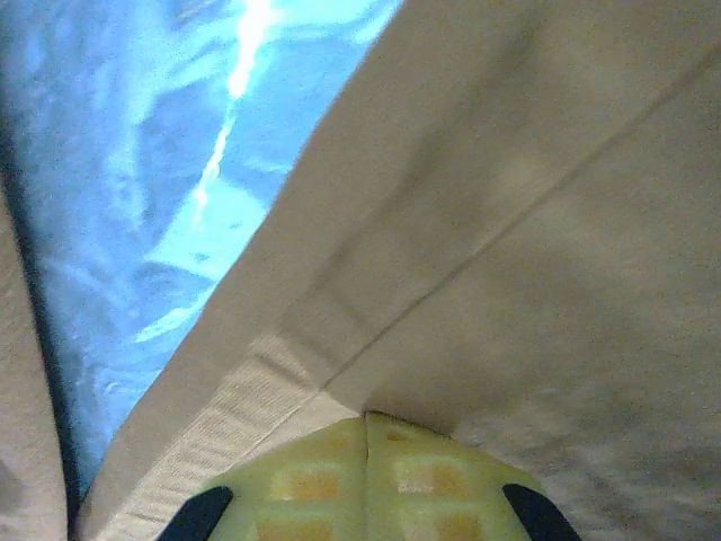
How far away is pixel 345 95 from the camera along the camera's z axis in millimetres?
61

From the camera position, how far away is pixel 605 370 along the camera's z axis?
67 millimetres

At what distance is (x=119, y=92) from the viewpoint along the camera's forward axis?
7.7 cm

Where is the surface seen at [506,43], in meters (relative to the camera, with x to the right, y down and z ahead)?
(0.017, -0.026, 0.050)

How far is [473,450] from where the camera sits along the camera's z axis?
0.073 metres

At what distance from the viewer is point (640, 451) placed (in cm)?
7.2

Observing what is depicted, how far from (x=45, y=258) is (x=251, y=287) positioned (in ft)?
0.212

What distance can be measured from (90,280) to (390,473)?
0.283ft

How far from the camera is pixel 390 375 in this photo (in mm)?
84

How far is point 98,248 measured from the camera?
10.0cm

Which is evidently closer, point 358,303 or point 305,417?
point 358,303

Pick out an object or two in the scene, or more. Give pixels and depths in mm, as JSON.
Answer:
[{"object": "cloth", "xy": [541, 225], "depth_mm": 60}]

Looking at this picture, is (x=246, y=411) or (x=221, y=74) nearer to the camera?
(x=221, y=74)

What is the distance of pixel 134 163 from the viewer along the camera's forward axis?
0.084 meters

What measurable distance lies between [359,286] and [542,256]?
0.029 metres

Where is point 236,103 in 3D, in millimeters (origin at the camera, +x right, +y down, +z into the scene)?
(-20, -27, 69)

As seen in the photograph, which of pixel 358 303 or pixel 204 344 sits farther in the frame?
pixel 204 344

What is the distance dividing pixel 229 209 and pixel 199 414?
5.7 centimetres
